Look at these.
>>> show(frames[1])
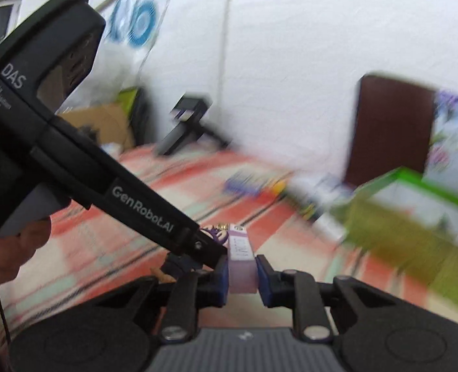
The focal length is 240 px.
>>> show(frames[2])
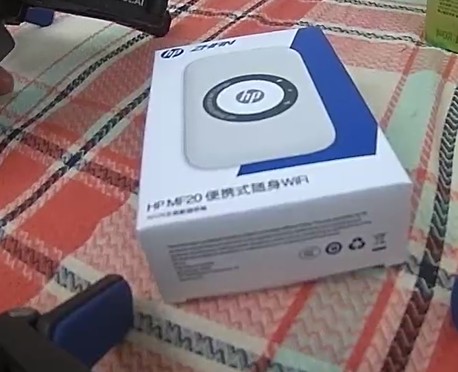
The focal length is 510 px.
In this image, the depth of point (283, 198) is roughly 12.9 cm.
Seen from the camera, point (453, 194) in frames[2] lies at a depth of 16.7 cm.
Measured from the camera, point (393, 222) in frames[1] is 20.2 cm away.
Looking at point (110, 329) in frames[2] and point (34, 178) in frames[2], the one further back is point (34, 178) in frames[2].
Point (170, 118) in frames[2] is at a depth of 16.6 cm.
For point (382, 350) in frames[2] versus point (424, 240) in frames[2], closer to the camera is point (382, 350) in frames[2].
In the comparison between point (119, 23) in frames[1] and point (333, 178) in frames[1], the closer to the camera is point (333, 178) in frames[1].
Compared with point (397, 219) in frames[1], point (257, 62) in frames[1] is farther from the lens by 34.6 cm.
